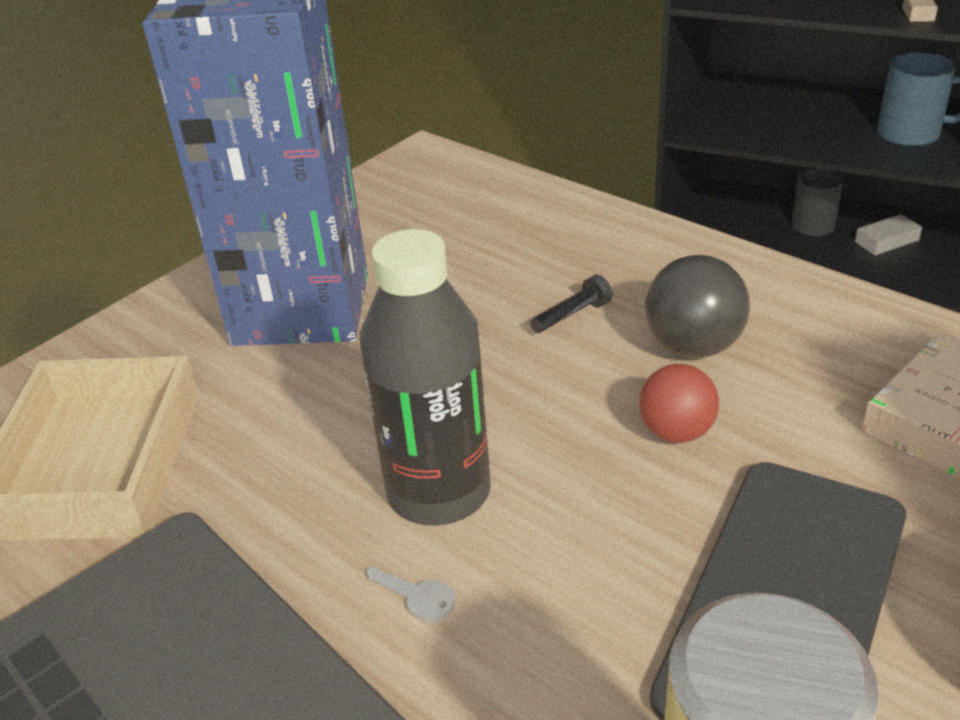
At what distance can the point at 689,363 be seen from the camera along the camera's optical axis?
578mm

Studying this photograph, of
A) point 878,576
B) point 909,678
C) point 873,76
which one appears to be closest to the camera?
point 909,678

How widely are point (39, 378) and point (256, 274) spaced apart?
12.9 centimetres

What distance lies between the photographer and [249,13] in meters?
0.494

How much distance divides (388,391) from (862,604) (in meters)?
0.219

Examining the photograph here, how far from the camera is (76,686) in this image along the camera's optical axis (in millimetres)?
422

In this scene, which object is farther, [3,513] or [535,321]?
[535,321]

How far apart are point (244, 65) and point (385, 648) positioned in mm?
284

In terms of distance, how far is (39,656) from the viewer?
0.435m

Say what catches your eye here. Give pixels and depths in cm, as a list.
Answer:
- ball (679, 403): 50.3 cm
- bolt (586, 297): 61.2 cm

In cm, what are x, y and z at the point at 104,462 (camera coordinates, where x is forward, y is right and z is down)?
(54.1, -19.5, 5.3)

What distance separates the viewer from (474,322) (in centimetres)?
45.3

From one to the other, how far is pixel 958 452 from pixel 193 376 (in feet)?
1.297

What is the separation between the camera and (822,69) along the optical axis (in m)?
1.692

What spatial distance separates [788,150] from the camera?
5.032ft

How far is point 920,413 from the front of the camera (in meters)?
0.505

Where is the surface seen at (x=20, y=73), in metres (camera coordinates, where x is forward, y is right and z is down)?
(3.049, -1.348, -0.840)

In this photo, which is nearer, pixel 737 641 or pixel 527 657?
pixel 737 641
